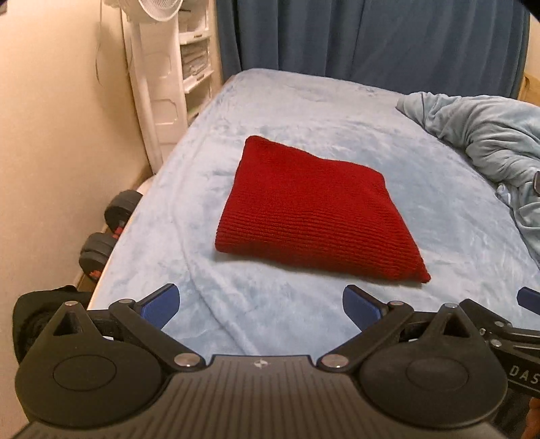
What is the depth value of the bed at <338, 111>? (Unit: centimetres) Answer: roughly 84.2 centimetres
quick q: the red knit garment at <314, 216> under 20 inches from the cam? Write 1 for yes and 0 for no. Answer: 1
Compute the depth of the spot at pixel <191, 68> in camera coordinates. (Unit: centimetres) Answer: roughly 100.1 centimetres
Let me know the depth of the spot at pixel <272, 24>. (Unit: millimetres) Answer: roughly 1013 millimetres
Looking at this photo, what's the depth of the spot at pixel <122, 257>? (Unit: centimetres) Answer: roughly 36.1 centimetres
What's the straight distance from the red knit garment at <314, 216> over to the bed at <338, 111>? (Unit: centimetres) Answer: roughly 68.3 centimetres
